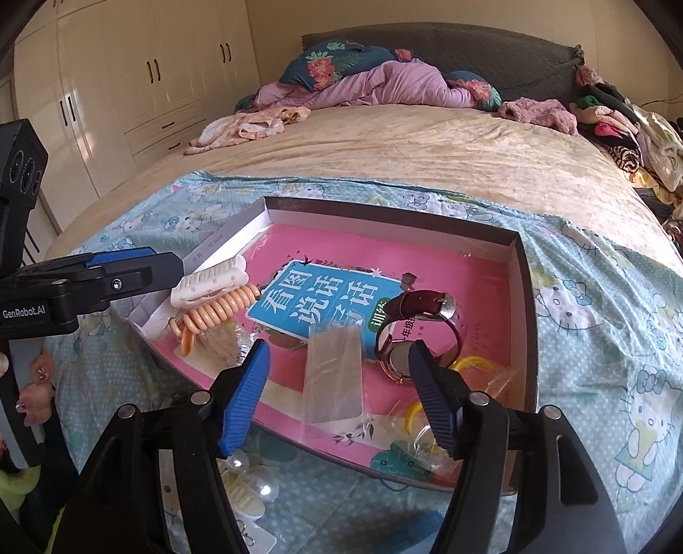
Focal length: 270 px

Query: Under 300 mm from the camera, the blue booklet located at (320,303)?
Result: Yes.
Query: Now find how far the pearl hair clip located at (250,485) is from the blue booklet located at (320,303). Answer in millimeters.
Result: 152
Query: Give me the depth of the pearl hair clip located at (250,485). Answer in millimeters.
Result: 104
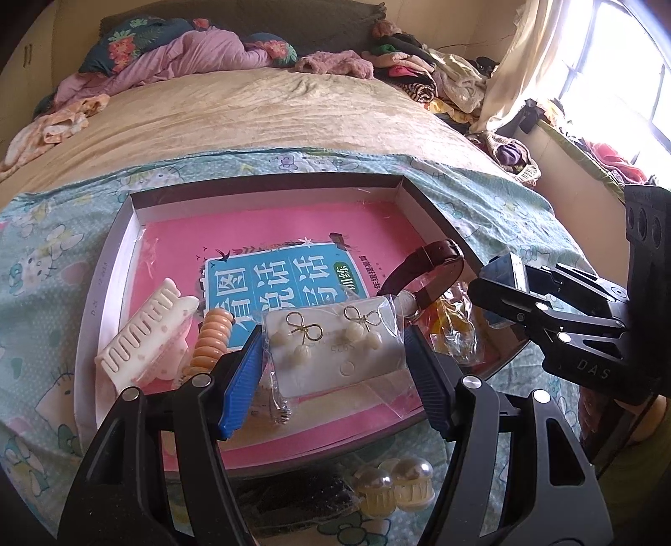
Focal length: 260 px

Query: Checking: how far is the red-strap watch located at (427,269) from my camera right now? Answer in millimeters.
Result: 149
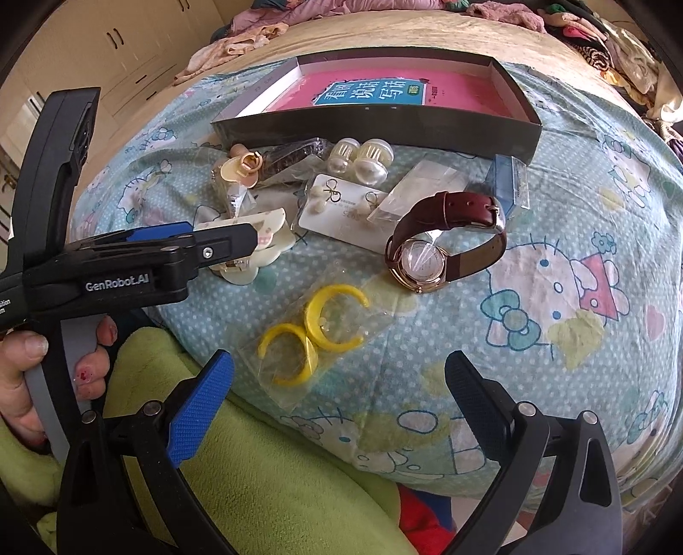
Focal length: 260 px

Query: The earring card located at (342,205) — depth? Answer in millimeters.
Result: 165
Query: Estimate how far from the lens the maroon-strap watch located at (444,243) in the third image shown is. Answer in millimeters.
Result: 153
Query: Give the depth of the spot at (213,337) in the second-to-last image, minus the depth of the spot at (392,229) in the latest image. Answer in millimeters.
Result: -34
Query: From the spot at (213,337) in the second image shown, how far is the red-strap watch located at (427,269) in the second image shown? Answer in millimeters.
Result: 128
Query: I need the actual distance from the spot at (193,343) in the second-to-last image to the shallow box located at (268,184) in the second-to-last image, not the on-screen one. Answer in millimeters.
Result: 163
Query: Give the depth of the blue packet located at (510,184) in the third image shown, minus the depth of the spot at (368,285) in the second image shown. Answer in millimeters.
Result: -77
